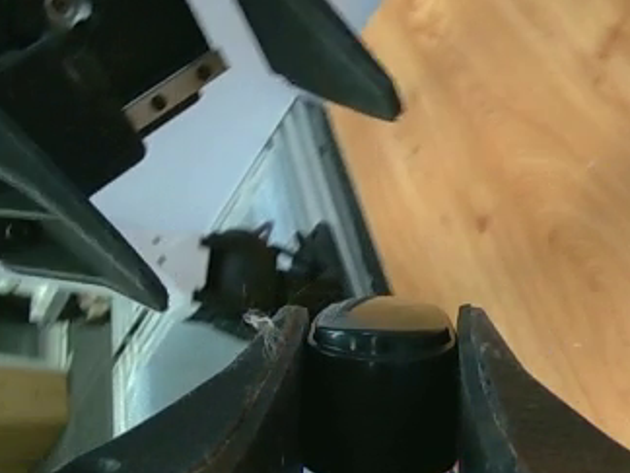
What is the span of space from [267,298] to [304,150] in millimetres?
275

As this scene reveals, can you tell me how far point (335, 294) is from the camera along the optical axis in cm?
73.1

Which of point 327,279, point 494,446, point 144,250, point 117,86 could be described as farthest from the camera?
point 327,279

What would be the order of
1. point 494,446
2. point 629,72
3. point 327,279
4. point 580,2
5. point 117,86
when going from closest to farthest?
point 494,446 < point 117,86 < point 629,72 < point 580,2 < point 327,279

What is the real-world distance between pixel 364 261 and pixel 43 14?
0.507 metres

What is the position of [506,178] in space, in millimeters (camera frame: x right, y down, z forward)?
(151, -46, 582)

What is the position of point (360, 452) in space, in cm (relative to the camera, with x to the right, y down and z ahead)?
(0.7, 3.4, 12.1)

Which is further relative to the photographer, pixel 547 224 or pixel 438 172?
pixel 438 172

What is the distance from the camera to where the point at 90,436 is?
3.933 meters

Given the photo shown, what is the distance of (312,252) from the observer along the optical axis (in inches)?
31.93

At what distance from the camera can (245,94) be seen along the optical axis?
928 mm

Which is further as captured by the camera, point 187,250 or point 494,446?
point 187,250

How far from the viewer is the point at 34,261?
23.7 centimetres

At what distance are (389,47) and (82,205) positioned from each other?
634 millimetres

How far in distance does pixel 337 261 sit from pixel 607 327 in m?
0.344

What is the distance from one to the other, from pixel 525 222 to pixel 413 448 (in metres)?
0.454

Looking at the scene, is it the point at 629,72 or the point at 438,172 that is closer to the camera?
the point at 629,72

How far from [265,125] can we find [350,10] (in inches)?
7.49

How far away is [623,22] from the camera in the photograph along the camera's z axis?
514 millimetres

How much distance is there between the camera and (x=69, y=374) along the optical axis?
4498mm

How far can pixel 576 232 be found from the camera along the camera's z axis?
505mm

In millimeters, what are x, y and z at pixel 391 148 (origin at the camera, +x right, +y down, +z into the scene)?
(76, -85, 735)

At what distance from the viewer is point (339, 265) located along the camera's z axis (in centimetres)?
75.8
